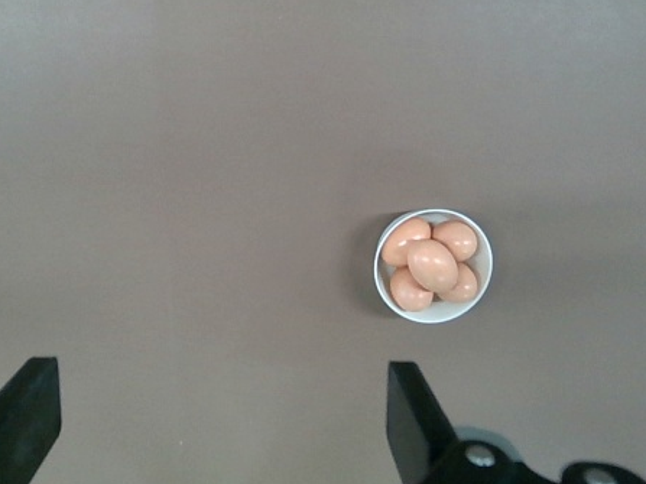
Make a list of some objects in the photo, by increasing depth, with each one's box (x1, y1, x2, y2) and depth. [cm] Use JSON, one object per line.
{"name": "brown egg", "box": [408, 240, 458, 293], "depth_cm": 53.1}
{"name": "brown egg", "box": [432, 220, 478, 262], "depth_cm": 54.9}
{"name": "brown egg", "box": [389, 267, 434, 312], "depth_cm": 55.5}
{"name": "brown egg", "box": [439, 263, 478, 303], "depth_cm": 55.6}
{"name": "brown egg", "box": [382, 218, 431, 267], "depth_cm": 55.9}
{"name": "white bowl", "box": [374, 209, 493, 324], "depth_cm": 56.5}

